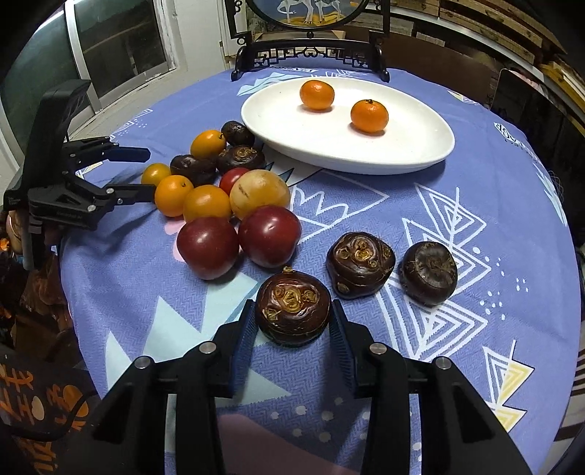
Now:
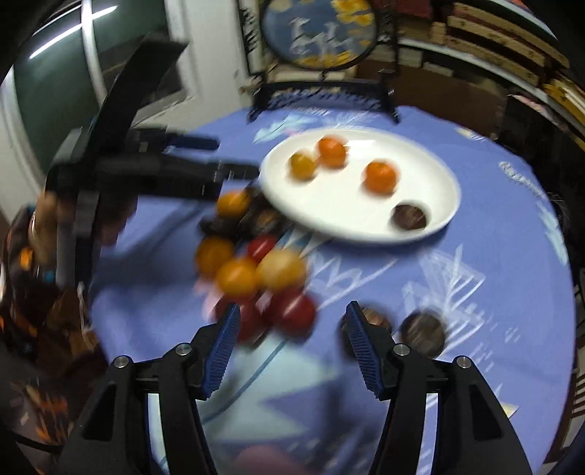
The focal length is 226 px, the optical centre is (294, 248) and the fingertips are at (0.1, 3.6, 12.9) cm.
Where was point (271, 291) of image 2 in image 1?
[247, 214]
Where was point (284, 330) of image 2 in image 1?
[260, 256]
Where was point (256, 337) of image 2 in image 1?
[227, 267]
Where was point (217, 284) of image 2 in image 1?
[185, 212]
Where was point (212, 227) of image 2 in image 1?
[183, 165]
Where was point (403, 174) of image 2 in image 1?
[394, 117]
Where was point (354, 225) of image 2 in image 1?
[342, 158]
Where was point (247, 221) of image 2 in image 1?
[223, 157]
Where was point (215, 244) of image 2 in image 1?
[185, 178]
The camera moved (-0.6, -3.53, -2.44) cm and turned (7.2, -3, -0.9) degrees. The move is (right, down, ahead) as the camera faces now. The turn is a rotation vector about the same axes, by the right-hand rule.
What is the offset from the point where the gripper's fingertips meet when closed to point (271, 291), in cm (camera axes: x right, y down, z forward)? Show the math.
Match in image 1: (247, 214)
Lens distortion: small
With the camera's turn undone = (247, 214) rotated by (-7.2, 3, 0.9) degrees = (260, 242)
Shift in y = 242 − 291 = -49 px
Pixels from centre = 242 − 248 = -6 px
Depth = (focal length × move down − pixels from centre × move ahead) / shift = (226 × (-3.53) − (-6) × (-2.44)) / (-49) = (-797.78 − 14.64) / (-49) = -812.42 / (-49) = 16.6 cm
Right of the camera = (x − centre x) × depth / focal length = (271 − 294) × 16.6 / 226 = -1.7 cm
Down from the camera = (y − centre y) × depth / focal length = (291 − 248) × 16.6 / 226 = 3.2 cm
From the fingertips = (right, down, depth) − fingertips = (-1.7, 3.2, 16.6) − (0.1, 3.6, 12.9) = (-1.8, -0.4, 3.7) cm
Between the fingers? no
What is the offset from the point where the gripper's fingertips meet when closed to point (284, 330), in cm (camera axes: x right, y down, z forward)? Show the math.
Match in image 1: (260, 256)
Lens distortion: too large to triangulate
Depth ≈ 15.3 cm
Right of the camera ≈ -0.7 cm
Down from the camera ≈ 5.8 cm
From the fingertips = (right, down, depth) − fingertips = (-0.7, 5.8, 15.3) − (0.1, 3.6, 12.9) = (-0.8, 2.2, 2.4) cm
Between the fingers? no
